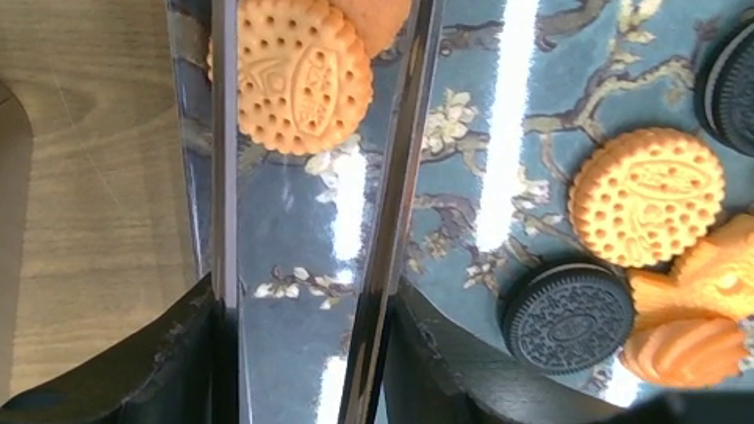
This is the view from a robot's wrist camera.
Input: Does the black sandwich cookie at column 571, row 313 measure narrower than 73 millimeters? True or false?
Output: true
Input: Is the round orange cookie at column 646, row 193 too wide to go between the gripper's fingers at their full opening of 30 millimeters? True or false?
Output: true
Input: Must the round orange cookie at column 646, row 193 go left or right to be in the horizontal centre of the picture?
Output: left
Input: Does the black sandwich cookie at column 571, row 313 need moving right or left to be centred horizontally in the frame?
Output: left
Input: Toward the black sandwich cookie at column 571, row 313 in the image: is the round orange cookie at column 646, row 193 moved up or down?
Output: down
